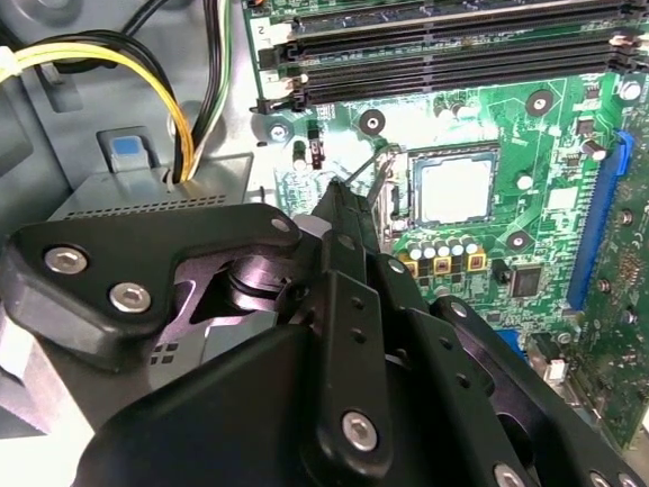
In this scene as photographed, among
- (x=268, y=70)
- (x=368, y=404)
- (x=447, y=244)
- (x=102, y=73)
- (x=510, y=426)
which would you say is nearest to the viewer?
(x=368, y=404)

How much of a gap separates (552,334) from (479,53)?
186mm

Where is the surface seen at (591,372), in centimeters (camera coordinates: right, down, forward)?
(15.1, 7.3, 25.4)

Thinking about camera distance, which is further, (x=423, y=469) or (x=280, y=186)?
(x=280, y=186)

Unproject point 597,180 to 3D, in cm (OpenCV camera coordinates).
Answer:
(13.6, -3.1, 22.3)

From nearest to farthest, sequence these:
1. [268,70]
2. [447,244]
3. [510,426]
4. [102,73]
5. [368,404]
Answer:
[368,404], [510,426], [268,70], [102,73], [447,244]

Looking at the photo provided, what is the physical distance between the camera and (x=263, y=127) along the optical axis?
0.674 ft

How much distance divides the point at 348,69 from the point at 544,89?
0.290 ft

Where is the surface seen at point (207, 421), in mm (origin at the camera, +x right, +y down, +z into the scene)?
(-16, 25, 62)

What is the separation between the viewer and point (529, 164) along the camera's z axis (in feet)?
0.718

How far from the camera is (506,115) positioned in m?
0.205

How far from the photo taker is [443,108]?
0.663 ft

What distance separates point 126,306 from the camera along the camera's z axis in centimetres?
6.8

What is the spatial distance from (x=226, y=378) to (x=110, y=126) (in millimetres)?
185

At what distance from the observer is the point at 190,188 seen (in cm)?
19.8

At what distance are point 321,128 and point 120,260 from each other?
0.479ft

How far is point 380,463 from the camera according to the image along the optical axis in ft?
0.199

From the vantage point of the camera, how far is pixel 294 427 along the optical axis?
0.222 feet

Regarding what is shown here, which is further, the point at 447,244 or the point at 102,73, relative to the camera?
the point at 447,244

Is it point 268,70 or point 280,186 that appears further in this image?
point 280,186

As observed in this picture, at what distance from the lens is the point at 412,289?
0.394 feet

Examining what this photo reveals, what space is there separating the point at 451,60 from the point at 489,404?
0.150 metres

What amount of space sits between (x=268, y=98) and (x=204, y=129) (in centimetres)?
3.4
